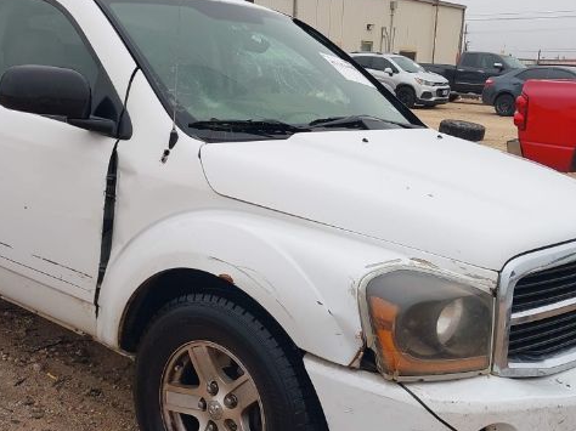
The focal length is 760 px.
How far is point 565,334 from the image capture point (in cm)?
244

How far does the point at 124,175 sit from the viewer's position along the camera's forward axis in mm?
2701

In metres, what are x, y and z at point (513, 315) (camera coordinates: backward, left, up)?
(-2.22, -0.65, -0.29)

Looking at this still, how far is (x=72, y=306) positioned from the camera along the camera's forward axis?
9.66 ft

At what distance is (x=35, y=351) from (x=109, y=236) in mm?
1490

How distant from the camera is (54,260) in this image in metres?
2.94

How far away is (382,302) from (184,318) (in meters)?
0.73

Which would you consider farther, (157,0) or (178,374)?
(157,0)

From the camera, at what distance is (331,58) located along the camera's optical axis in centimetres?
379

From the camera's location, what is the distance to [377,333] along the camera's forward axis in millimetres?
2091

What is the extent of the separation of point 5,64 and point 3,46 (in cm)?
9

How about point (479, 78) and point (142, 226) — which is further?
point (479, 78)

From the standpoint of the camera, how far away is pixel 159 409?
265 centimetres

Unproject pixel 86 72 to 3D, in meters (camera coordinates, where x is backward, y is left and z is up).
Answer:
(-2.92, 0.78, 0.55)

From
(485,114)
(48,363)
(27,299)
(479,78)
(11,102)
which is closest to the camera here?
(11,102)

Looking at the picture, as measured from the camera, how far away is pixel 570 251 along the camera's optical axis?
93.6 inches

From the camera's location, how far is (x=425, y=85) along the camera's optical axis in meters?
22.8

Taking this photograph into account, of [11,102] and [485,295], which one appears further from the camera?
[11,102]

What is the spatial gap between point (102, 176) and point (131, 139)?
0.60 feet

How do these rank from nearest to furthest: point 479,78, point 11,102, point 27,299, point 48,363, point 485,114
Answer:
point 11,102 → point 27,299 → point 48,363 → point 485,114 → point 479,78

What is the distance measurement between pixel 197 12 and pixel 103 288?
1332 millimetres

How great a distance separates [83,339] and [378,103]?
6.65ft

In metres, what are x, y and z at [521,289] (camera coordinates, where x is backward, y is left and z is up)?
(-2.26, -0.68, -0.22)
